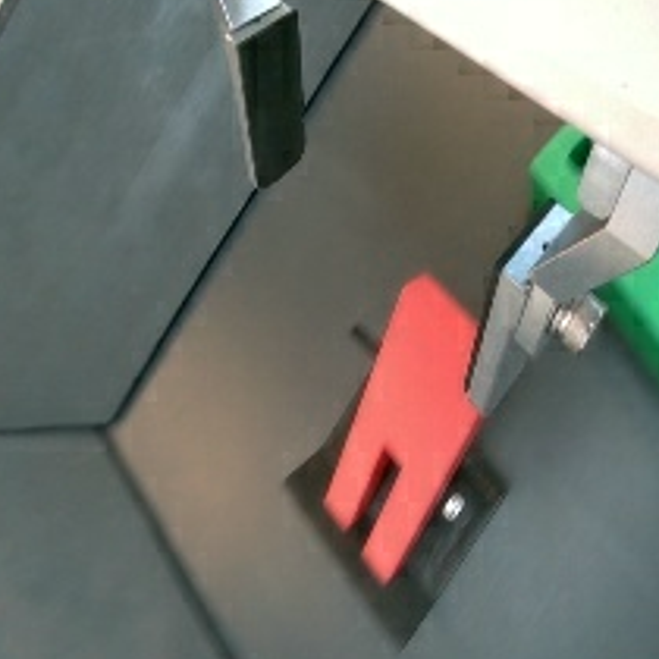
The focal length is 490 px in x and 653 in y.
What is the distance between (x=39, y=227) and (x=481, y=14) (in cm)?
43.9

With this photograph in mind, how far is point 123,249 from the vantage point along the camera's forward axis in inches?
17.17

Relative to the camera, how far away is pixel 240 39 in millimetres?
138

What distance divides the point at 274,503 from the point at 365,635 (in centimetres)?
10.5

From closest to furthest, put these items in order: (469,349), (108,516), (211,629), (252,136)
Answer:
1. (252,136)
2. (469,349)
3. (211,629)
4. (108,516)

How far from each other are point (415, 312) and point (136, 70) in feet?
0.957

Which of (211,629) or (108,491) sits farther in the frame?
(108,491)

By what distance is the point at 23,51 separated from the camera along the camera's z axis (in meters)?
0.392

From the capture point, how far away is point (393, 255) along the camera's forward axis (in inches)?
15.49

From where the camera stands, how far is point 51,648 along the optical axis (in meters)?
0.370

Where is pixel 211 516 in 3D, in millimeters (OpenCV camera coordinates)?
(-100, 120, 419)

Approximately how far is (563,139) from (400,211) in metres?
0.129

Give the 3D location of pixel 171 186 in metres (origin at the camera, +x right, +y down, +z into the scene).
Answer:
(-0.137, -0.092, 0.431)

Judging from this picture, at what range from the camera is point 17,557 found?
1.315ft

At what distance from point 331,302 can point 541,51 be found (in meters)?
0.338

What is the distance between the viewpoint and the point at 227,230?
17.69 inches

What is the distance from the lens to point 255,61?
5.59 inches

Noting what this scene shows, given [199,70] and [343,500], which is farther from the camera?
[199,70]

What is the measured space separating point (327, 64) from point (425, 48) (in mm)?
84

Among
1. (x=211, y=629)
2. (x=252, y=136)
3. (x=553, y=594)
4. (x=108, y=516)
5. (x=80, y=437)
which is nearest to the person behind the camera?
(x=252, y=136)

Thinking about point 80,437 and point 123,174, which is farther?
point 80,437

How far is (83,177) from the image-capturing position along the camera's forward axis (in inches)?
16.48

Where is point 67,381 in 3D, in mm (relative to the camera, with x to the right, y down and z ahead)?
(-239, 36, 454)
